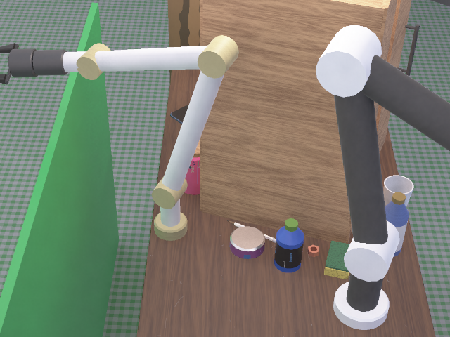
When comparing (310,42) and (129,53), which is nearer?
(310,42)

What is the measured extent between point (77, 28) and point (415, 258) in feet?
9.574

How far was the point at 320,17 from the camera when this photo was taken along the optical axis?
160.2 centimetres

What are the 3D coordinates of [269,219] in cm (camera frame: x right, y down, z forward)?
(11.1, 12.6, 198.5)

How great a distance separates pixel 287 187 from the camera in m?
1.904

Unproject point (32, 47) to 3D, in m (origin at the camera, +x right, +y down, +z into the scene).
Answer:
(-1.011, -0.638, 4.212)

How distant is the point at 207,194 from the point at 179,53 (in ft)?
1.505

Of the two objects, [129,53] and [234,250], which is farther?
[234,250]

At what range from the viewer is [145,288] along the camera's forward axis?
72.36 inches

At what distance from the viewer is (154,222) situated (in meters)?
1.963

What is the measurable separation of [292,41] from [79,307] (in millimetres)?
1075

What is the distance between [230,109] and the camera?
1812 mm

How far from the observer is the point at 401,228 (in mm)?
1875

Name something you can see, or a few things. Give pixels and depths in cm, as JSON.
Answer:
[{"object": "sponge", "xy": [337, 260], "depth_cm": 187.5}]

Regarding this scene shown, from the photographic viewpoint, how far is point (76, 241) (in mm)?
2230

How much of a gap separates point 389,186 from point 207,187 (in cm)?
45.6

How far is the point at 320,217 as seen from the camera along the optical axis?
1.931m

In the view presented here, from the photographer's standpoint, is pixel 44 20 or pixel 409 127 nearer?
pixel 409 127
